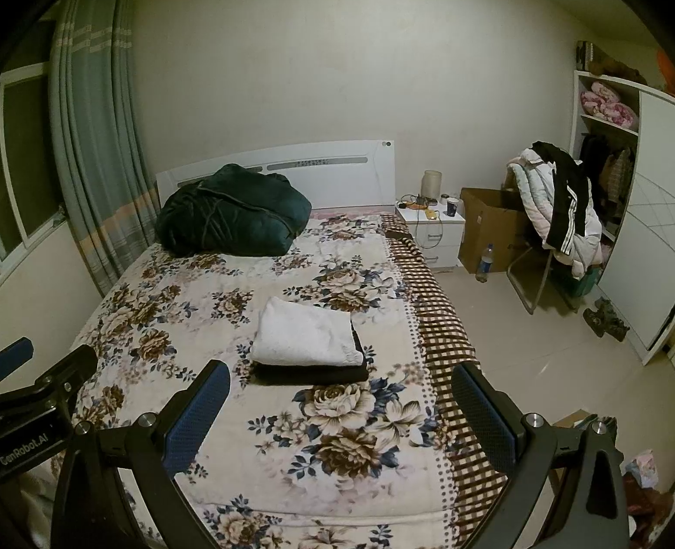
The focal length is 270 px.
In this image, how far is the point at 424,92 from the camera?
55.61 inches

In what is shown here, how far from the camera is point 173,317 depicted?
0.921 m

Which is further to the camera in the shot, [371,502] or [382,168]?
[382,168]

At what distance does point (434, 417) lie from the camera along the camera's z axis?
57.8 centimetres

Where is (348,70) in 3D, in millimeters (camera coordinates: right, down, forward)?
(65, -1296, 1330)

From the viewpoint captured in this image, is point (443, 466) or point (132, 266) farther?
point (132, 266)

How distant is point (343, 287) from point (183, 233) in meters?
0.892

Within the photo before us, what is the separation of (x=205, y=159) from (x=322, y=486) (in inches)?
75.48

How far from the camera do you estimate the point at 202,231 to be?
4.025 ft

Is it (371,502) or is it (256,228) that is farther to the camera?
(256,228)

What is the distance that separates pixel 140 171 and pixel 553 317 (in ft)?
10.366

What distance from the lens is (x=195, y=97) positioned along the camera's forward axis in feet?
4.312

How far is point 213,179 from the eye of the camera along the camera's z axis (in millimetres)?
1337

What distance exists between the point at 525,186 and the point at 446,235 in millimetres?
666

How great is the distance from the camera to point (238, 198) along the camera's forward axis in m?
1.328

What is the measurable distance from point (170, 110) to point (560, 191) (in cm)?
260.5

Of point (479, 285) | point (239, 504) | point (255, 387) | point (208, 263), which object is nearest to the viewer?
point (239, 504)

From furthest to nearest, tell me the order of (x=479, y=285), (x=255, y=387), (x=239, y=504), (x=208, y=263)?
(x=479, y=285) > (x=208, y=263) > (x=255, y=387) > (x=239, y=504)

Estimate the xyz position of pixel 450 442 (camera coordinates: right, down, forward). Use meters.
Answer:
(0.278, 0.407, 0.513)

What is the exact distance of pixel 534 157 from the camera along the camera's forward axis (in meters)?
1.232

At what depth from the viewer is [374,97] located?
4.722 ft

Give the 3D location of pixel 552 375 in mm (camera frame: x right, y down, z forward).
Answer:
(1237, 561, 1080)

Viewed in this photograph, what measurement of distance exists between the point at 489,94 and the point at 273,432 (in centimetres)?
229.6
